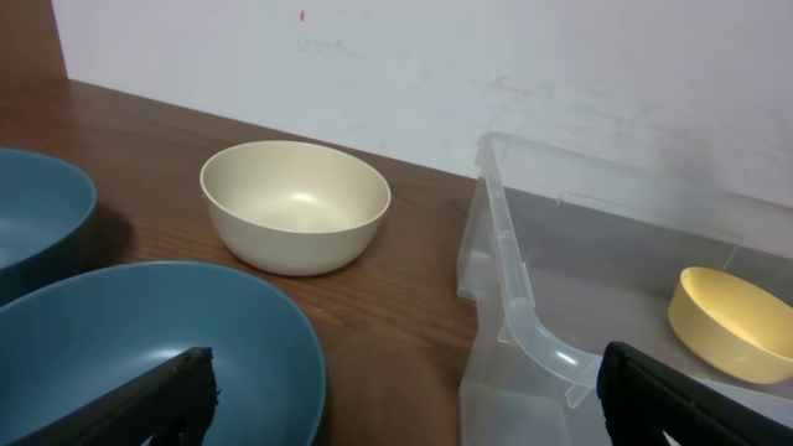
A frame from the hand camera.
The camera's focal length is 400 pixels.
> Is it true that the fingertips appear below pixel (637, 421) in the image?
no
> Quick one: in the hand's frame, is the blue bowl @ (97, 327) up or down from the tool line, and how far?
3.6 inches down
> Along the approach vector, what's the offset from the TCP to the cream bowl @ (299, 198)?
roughly 13.2 inches
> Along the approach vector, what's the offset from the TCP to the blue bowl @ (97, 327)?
roughly 4.6 inches
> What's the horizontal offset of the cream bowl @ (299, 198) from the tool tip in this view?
4.3 inches left
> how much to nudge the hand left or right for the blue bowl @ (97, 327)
7.2 inches left
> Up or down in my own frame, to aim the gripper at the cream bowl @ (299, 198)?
down
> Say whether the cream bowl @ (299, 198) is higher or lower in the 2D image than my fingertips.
higher
